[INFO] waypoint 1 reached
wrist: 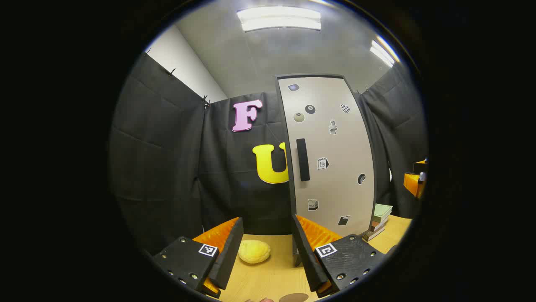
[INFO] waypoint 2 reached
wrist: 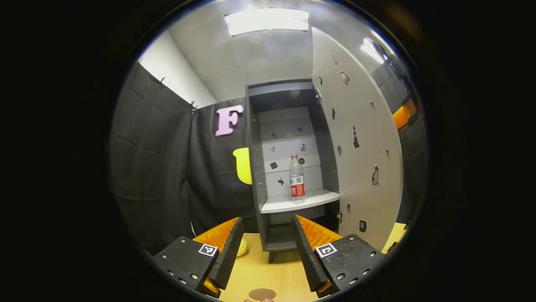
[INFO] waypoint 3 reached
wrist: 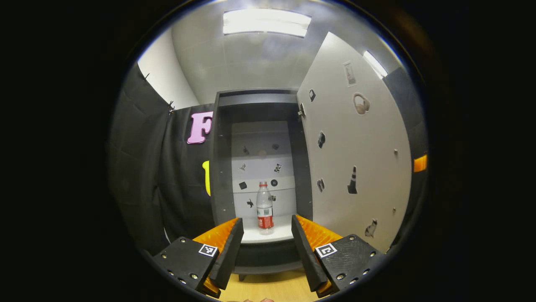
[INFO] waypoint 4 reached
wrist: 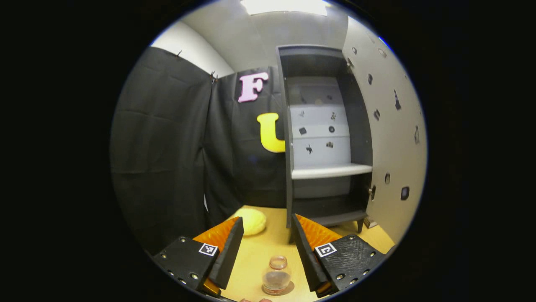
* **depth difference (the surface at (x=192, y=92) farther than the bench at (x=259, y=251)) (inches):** 25.1
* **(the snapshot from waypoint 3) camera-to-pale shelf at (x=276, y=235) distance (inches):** 17.0
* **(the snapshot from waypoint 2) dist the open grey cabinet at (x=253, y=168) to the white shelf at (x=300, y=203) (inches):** 11.1
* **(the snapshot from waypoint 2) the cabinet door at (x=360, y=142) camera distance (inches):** 13.2
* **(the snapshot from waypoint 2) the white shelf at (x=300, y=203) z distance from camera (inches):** 22.1
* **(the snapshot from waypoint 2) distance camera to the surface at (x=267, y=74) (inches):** 95.9
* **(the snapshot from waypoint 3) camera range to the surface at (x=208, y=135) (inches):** 42.2
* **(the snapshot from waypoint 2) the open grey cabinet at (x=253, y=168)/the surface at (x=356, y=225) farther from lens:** open grey cabinet at (x=253, y=168)
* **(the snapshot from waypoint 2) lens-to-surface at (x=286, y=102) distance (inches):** 30.8
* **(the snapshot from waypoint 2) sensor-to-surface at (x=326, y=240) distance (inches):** 3.5
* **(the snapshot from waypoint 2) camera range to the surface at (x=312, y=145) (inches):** 34.7
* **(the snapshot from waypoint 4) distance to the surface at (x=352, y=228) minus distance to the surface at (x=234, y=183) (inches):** -22.8
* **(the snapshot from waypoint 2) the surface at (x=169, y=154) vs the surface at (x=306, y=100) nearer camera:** surface at (x=306, y=100)
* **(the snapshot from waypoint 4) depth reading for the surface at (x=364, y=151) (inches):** 19.9
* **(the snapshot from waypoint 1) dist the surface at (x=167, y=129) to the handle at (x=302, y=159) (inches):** 42.5
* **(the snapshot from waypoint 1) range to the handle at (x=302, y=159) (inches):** 20.6
